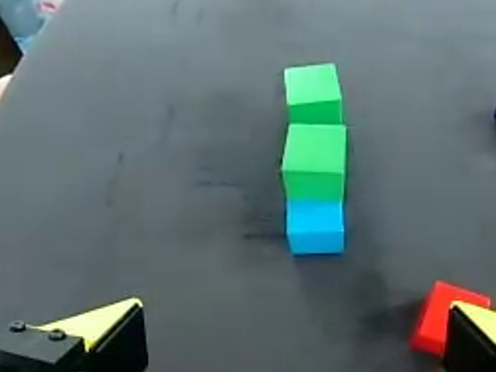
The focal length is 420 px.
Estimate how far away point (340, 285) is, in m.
0.227
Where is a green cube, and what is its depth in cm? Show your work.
Position in the image: (317, 145)
Edge pixels: (313, 125), (313, 198)
Apparent size = 198 - 125 = 73 px
Physical size ~ 3.8 cm
Distance from the camera = focal length * physical size / apparent size = 420 * 3.8 / 73 = 21.9 cm
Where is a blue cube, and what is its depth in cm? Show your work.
Position in the image: (317, 224)
Edge pixels: (287, 227), (342, 227)
Apparent size = 342 - 287 = 55 px
Physical size ~ 2.9 cm
Distance from the camera = focal length * physical size / apparent size = 420 * 2.9 / 55 = 22.1 cm
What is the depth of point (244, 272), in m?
0.237
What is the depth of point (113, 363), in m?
0.078
